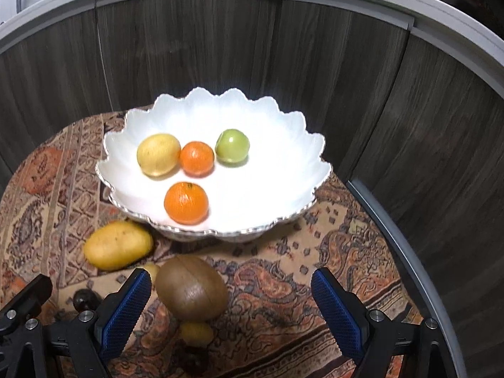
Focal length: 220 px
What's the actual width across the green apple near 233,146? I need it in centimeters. Best guess: 4.5 centimeters.
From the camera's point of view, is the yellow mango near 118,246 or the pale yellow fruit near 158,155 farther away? Farther: the pale yellow fruit
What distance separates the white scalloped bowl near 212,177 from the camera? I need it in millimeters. Roughly 290 millimeters from the viewpoint.
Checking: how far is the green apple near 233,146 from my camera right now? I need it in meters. 0.278 meters, roughly.
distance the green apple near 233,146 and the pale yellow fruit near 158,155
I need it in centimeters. About 9.6 centimeters, straight-line.
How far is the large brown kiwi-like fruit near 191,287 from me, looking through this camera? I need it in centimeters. 15.6 centimeters from the camera.
